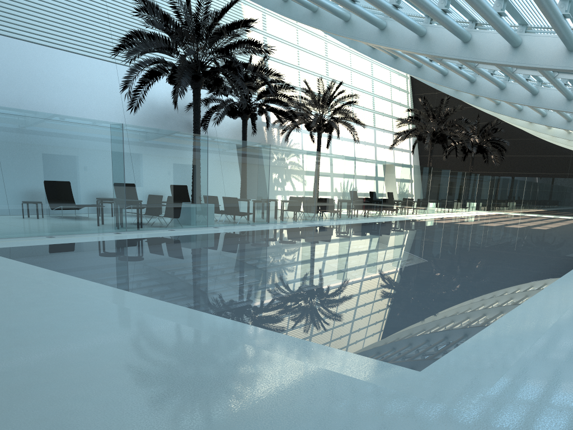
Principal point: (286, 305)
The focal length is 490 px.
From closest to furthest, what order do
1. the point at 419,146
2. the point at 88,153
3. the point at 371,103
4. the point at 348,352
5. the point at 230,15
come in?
the point at 348,352
the point at 88,153
the point at 230,15
the point at 371,103
the point at 419,146

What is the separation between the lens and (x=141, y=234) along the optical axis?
40.5 ft

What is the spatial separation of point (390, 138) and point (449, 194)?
983 cm

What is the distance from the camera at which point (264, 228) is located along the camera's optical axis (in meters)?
15.8

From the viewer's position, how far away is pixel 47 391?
318 cm

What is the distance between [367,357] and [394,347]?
1.36ft

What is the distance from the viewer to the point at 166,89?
21.0 m

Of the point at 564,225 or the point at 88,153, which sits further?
the point at 564,225

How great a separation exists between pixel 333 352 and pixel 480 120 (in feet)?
131

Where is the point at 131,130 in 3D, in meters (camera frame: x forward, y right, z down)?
(12.20, -3.88, -4.39)

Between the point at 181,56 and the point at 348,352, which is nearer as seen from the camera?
the point at 348,352

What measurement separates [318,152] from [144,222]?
8365 millimetres

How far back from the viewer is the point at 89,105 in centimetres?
1820

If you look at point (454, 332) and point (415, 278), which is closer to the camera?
point (454, 332)

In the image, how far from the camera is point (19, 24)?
16.3 meters

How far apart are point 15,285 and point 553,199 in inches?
1469

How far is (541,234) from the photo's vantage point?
18.5 metres

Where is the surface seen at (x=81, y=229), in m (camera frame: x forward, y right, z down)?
(11.64, -4.89, -1.81)

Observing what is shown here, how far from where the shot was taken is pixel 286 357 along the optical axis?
157 inches

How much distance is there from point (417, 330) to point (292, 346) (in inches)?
59.4

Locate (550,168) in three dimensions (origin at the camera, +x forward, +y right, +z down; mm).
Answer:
(35850, 19429, -10064)

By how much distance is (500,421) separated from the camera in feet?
9.94

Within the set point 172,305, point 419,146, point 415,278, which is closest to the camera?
point 172,305
